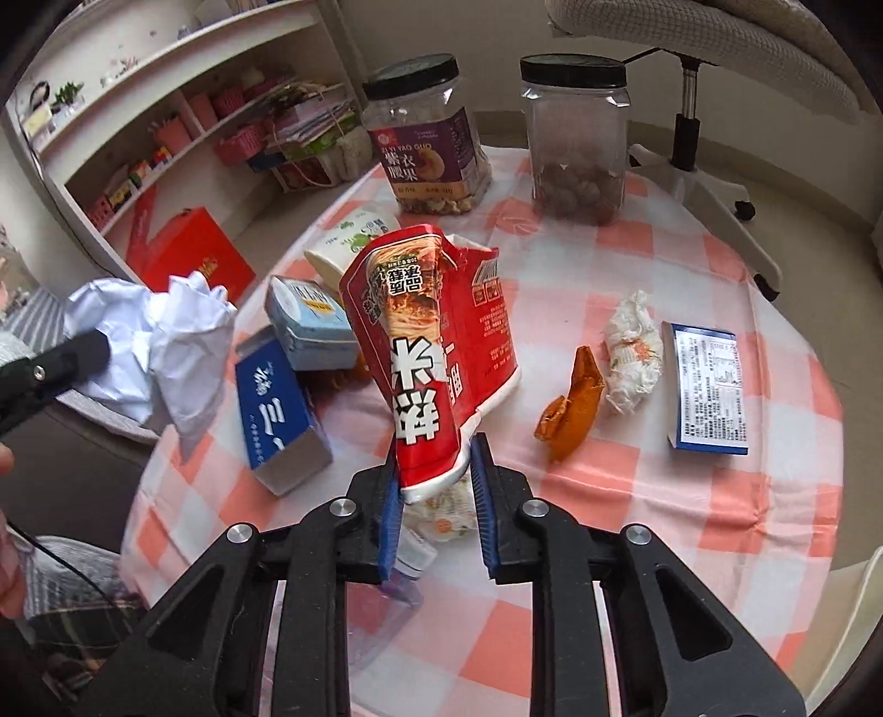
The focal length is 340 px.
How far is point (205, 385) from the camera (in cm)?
11.2
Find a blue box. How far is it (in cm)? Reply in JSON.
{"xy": [286, 442], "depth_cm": 19.5}
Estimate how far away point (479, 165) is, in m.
0.320
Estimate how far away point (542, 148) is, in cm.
24.8
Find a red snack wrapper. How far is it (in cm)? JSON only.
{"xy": [424, 304], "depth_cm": 10.1}
